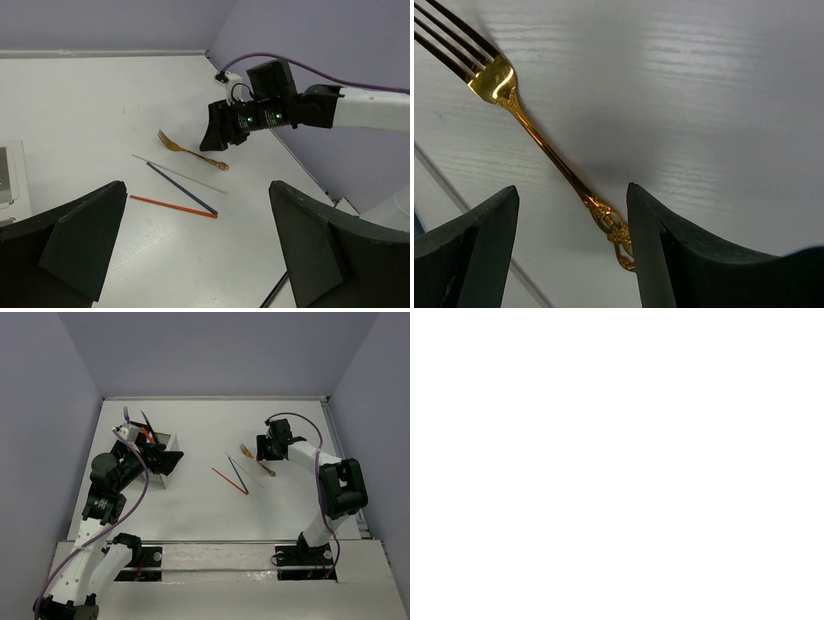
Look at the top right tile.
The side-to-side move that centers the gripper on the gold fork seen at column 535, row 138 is 2.2 centimetres to the left.
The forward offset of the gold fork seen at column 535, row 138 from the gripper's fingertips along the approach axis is 4.0 centimetres.
